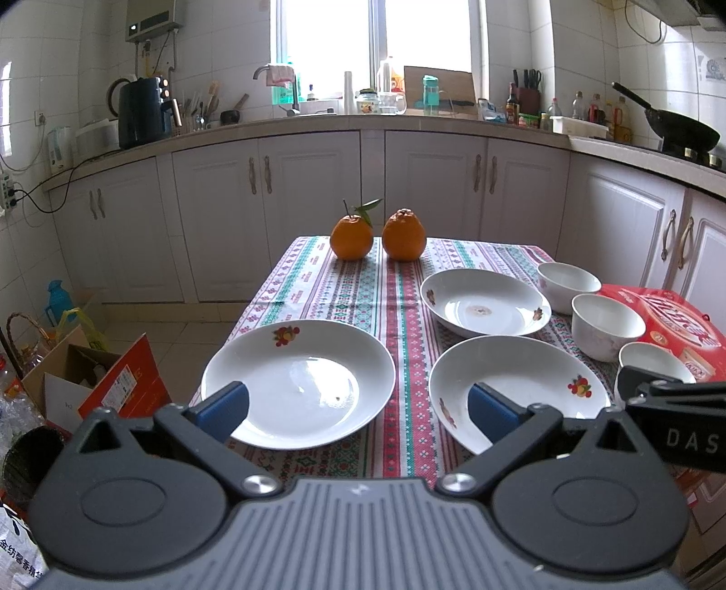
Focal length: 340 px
<question>Please give distance of the spot at (171,140) from the spot at (186,251). I need it in mm. Digits only.</question>
<answer>479</answer>
<question>Please give distance of the spot at (271,32) from the spot at (136,138). I need it in mm. Digits only.</question>
<answer>839</answer>
<question>Please give distance of the spot at (221,314) from the spot at (464,324). I need it in mm. Digits only.</question>
<answer>1261</answer>
